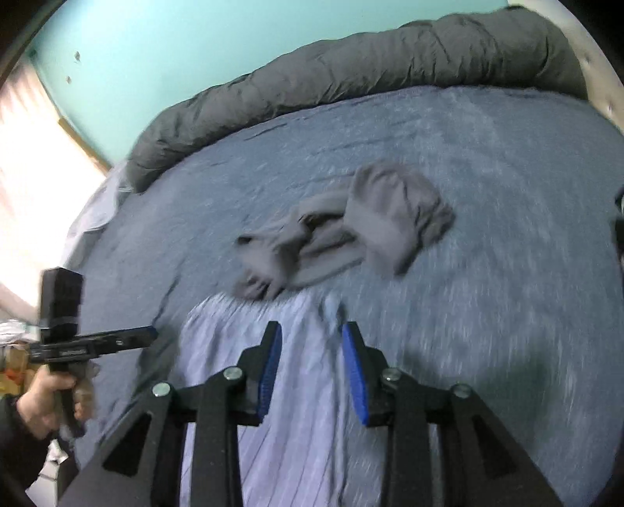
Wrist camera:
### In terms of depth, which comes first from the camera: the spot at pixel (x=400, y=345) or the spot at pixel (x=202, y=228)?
spot at pixel (x=400, y=345)

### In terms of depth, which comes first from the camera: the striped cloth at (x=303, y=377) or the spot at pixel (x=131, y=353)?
striped cloth at (x=303, y=377)

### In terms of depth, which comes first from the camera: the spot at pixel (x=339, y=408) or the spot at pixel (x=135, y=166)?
spot at pixel (x=339, y=408)

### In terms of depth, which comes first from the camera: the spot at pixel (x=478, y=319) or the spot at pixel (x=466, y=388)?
spot at pixel (x=466, y=388)

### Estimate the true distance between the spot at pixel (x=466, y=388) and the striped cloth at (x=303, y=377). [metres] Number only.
0.124

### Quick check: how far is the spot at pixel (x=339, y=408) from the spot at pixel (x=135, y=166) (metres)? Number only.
1.109

